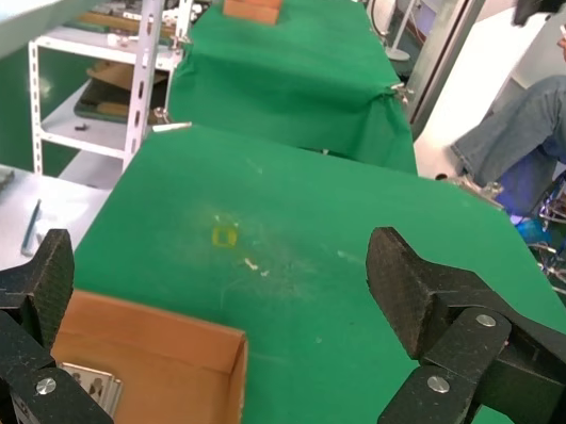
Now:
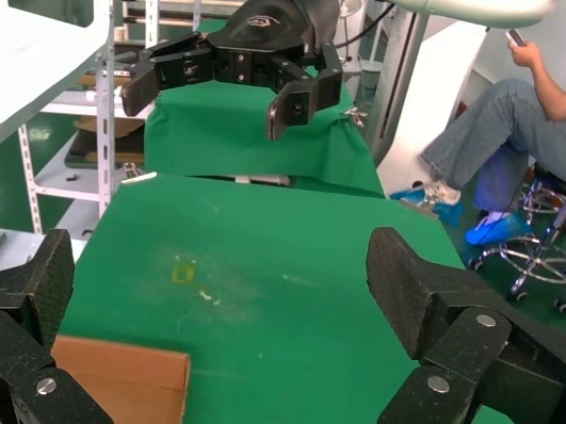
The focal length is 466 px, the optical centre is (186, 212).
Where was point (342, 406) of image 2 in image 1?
hidden
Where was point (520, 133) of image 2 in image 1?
[561, 135]
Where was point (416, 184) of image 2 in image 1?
[439, 177]
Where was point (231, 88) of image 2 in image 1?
[268, 46]
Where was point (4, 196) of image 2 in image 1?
[5, 140]
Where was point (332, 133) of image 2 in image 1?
[372, 109]
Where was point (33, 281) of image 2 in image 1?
on the gripper
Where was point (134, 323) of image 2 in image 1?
[170, 287]
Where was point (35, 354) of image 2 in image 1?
on the gripper
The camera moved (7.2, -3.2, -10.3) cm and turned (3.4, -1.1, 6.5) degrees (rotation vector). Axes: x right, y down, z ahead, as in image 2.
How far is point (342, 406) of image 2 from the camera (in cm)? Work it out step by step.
In image 1: hidden, so can't triangulate
Depth ≈ 53.1 cm
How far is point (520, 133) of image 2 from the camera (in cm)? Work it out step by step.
In image 1: (561, 135)
Lens distortion: small
Corrected for the turn = (561, 135) rotated by (-3.4, 1.1, -6.5) degrees = (562, 120)
Disparity in x = 562 − 520 = 42 px
Pixels from centre = 562 − 186 = 376 px
Depth = (focal length × move right − pixels from centre × move ahead) ÷ disparity = (466 × 7.2 − 376 × (-10.3)) ÷ 42 = (3355.2 − (-3872.8)) ÷ 42 = 7228 ÷ 42 = 172.1 cm
